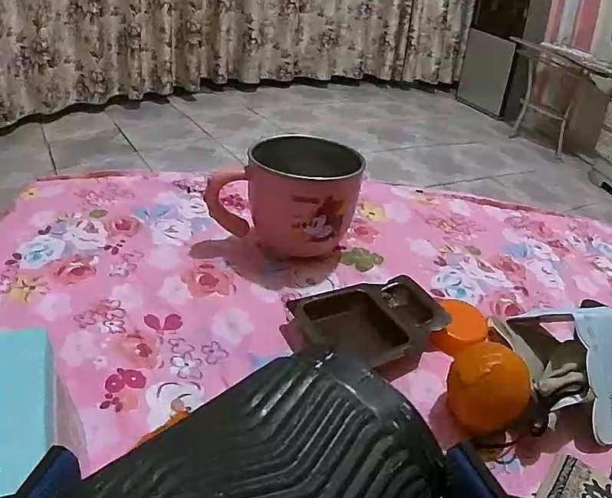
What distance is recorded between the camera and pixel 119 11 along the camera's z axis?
180.1cm

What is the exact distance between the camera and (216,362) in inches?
9.80

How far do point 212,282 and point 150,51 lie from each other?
6.646 feet

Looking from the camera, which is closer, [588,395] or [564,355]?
[588,395]

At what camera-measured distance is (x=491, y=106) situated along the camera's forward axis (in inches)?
105.76

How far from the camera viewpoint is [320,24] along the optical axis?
238.0 cm

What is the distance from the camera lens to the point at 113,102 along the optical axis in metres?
2.10

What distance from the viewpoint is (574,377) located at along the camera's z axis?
223 millimetres

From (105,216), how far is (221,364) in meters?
0.19

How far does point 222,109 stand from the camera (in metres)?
2.08

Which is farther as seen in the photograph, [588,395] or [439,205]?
[439,205]

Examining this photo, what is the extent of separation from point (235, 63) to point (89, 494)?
8.054 feet

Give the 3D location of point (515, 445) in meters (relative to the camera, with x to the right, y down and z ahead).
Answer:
(0.116, 0.101, 0.223)

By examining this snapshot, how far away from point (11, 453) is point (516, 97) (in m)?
2.98

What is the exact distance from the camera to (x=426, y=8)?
2.56 metres

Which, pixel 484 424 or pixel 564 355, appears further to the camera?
pixel 564 355

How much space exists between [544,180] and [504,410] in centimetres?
200.5

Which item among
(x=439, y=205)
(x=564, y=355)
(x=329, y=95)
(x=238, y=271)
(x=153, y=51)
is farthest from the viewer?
(x=329, y=95)

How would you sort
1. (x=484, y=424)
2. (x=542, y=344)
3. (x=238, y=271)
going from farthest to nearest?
(x=238, y=271)
(x=542, y=344)
(x=484, y=424)

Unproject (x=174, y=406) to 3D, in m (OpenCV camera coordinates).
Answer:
(-0.065, 0.077, 0.220)

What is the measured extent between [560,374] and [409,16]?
2.80 metres

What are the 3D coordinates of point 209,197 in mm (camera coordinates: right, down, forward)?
(-64, -36, 315)

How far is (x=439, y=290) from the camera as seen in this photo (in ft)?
1.07
